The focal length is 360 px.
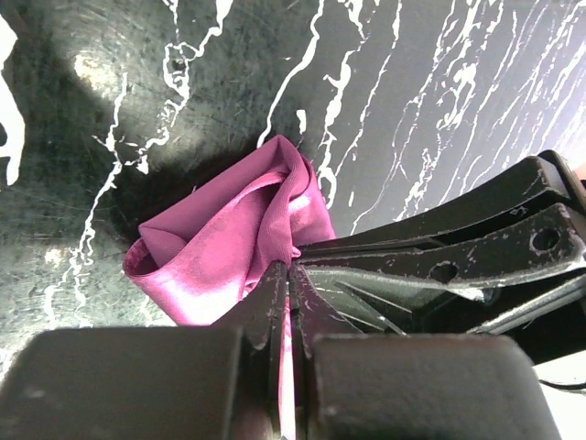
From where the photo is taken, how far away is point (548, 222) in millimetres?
110

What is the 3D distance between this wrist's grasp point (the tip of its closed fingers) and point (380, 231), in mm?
42

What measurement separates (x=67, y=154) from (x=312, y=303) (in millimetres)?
89

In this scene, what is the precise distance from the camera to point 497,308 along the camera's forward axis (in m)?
0.118

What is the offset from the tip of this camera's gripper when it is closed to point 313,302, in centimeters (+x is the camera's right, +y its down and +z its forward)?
(0.7, 0.2, -5.2)

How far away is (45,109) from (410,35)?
6.61 inches

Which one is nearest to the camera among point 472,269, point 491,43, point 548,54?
point 472,269

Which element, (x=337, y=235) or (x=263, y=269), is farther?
(x=337, y=235)

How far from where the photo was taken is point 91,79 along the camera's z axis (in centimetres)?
10.6

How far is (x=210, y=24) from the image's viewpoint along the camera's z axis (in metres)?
0.120

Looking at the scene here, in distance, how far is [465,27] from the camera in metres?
0.210

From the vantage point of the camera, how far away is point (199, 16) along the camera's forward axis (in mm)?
116

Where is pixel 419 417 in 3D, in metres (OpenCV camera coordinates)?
(0.010, 0.016, 0.029)

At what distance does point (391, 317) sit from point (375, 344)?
0.420 ft

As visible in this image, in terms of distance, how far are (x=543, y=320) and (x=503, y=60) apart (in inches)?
8.41

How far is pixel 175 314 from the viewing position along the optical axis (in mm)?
140

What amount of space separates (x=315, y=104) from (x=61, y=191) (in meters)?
0.108

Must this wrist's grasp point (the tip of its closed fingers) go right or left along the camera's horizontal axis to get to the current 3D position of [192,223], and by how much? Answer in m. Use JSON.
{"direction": "left", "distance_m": 0.039}

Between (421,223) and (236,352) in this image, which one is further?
(421,223)

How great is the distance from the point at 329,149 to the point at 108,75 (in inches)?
4.22

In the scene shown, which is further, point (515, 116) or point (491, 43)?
point (515, 116)

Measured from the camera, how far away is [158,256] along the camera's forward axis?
0.446ft

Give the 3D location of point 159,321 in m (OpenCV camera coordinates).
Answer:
(-0.063, 0.046, 0.167)

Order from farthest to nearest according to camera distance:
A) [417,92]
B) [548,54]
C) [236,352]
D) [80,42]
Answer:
[548,54], [417,92], [80,42], [236,352]

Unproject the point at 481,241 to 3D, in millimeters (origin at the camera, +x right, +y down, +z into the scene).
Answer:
(65, 6, 123)

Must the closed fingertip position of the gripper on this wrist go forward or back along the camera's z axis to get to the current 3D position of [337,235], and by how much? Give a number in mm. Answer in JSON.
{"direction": "forward", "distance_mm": 77}

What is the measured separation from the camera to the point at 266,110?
15.0 cm
